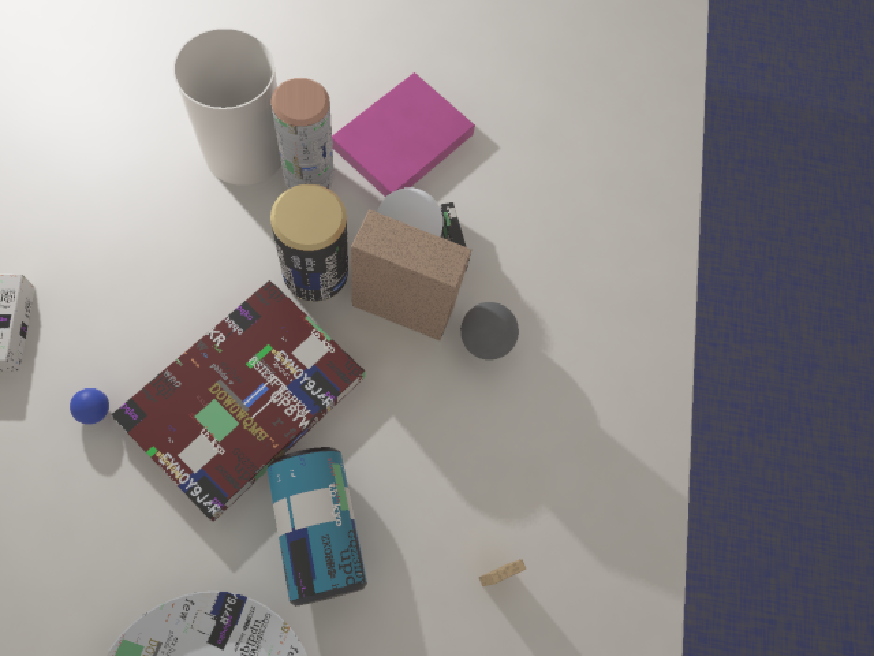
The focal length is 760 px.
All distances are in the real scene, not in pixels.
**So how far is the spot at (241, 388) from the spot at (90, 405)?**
About 5.1in.

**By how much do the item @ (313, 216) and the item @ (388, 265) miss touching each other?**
About 0.6in.

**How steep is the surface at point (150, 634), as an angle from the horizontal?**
About 35°.

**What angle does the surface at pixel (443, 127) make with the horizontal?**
About 0°.

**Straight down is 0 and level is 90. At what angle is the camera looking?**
About 21°.

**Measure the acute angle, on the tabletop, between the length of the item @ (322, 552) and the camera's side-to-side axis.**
About 76°.

